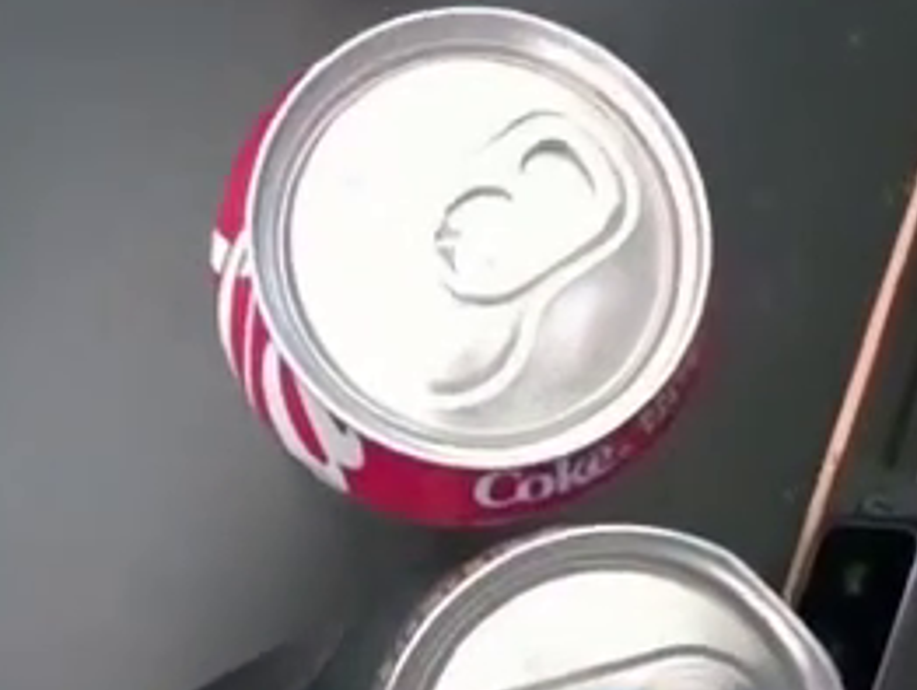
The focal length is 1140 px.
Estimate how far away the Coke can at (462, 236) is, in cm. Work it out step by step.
Actual size ≈ 5.9 cm
Edge pixels: (462, 8), (462, 523)
Size in pixels = 523 - 8 = 515 px
Distance = focal length * actual size / size in pixels = 1140 * 5.9 / 515 = 13.1 cm
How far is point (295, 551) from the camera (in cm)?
23.8
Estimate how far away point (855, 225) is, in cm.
26.5
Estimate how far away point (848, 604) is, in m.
0.230
